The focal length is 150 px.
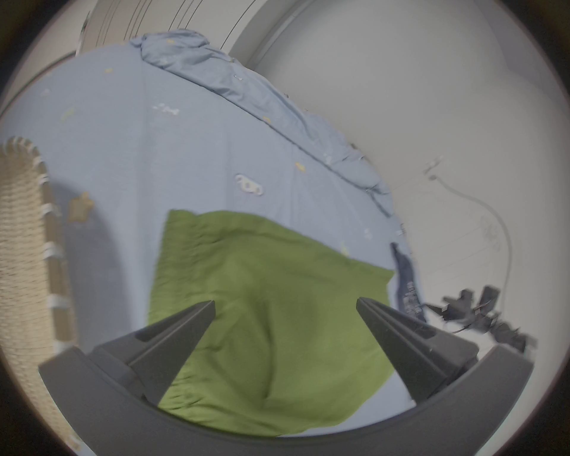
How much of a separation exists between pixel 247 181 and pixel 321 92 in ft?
4.552

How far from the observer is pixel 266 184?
268mm

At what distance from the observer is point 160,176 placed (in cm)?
15.4

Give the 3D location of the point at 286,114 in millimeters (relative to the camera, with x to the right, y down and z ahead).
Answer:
(2, -369, 428)

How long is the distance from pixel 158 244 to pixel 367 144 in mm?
1812

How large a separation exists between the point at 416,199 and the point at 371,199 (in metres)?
0.601

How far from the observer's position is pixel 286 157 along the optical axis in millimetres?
360

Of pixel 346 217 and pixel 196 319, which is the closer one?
pixel 196 319

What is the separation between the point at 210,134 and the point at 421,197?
134.6 cm

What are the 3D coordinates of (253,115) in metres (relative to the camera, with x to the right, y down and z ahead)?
(-0.091, -0.321, 0.374)

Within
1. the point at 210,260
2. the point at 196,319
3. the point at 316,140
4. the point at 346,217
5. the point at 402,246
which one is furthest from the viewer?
the point at 402,246

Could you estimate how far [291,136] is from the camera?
432 mm

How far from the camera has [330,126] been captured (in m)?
0.638

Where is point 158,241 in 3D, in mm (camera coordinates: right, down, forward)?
(-129, 14, 129)

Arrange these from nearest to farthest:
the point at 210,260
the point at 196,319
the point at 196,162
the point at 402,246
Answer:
the point at 196,319 → the point at 210,260 → the point at 196,162 → the point at 402,246

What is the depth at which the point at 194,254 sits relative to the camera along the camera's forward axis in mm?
135

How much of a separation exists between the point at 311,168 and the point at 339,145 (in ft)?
0.889

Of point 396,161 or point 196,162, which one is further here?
point 396,161

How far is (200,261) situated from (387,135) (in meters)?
1.850

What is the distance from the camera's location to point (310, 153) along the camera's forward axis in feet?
1.536

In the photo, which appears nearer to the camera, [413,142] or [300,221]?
[300,221]

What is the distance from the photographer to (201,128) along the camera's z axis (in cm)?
23.1

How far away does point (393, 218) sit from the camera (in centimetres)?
87.4
